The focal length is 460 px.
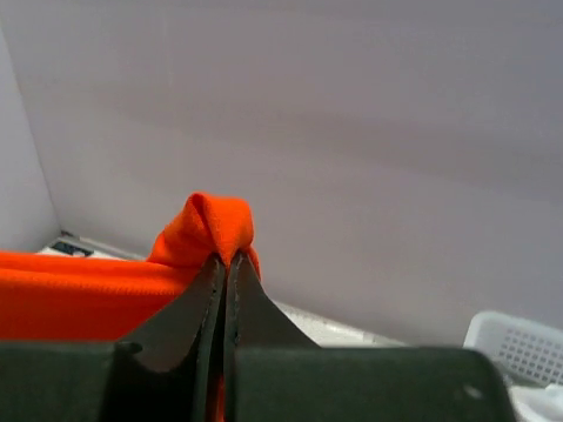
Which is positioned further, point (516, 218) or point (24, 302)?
point (516, 218)

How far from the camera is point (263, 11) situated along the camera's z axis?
0.636 m

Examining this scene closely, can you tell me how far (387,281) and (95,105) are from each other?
616 mm

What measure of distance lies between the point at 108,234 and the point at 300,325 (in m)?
0.486

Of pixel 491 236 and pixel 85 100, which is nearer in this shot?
pixel 491 236

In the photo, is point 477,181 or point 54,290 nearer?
point 54,290

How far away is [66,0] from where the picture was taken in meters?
0.759

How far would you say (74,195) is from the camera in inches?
39.54

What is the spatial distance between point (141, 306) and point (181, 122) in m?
0.660

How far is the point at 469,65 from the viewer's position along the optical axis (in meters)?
0.568

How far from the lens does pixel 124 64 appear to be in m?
0.774

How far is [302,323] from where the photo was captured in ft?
2.759

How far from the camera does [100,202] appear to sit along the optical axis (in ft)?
3.204

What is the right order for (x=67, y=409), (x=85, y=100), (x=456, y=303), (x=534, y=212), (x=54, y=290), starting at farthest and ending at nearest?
1. (x=85, y=100)
2. (x=456, y=303)
3. (x=534, y=212)
4. (x=54, y=290)
5. (x=67, y=409)

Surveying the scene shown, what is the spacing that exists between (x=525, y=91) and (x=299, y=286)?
1.577ft

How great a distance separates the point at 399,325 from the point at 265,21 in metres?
0.536

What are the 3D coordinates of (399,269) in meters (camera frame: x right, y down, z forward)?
(0.186, 0.094, 0.748)

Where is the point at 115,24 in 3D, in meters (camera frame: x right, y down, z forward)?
(-0.275, -0.310, 0.743)

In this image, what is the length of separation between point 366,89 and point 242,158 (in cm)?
23.7

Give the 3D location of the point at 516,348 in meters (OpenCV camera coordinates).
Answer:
(0.346, 0.203, 0.698)

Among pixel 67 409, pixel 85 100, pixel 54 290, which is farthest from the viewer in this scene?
pixel 85 100

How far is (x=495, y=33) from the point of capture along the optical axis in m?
0.543

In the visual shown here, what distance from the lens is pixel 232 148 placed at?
0.766 meters
